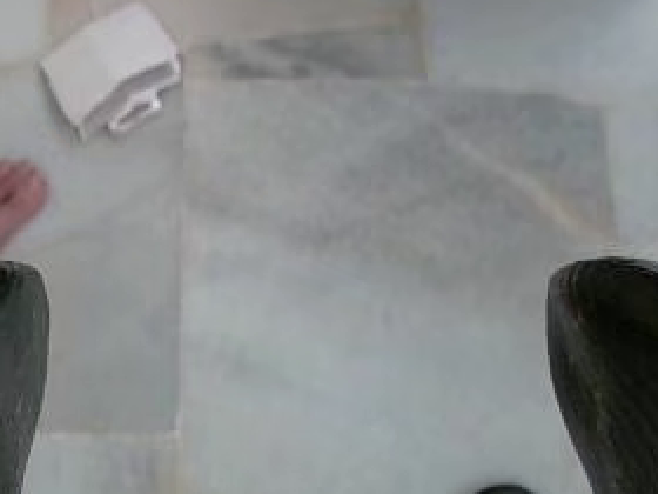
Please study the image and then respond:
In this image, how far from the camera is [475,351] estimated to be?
0.696 m

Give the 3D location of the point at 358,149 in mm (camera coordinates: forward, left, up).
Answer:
(745, -20, 76)

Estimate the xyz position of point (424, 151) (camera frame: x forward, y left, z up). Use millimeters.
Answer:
(738, -70, 73)

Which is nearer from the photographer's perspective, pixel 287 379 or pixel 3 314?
pixel 3 314

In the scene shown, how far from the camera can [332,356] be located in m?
0.707

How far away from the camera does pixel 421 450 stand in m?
0.684

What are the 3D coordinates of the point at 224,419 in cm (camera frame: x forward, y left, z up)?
(70.5, 8.0, -12.8)

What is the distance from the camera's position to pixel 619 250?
0.701 m

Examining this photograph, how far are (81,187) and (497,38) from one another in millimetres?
354

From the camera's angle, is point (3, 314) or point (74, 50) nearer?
point (3, 314)

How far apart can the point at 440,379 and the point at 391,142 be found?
0.185 m

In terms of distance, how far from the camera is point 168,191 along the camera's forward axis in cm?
75.5

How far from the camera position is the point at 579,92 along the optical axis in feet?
2.413

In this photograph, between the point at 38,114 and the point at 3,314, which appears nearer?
the point at 3,314

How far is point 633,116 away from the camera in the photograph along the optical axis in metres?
0.726

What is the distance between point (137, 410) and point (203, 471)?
0.069 m

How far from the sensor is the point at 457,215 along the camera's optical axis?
2.367 feet

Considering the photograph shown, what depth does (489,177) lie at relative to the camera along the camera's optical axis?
72.6 centimetres

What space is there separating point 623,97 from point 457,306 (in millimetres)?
202

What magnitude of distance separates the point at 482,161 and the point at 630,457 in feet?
2.146
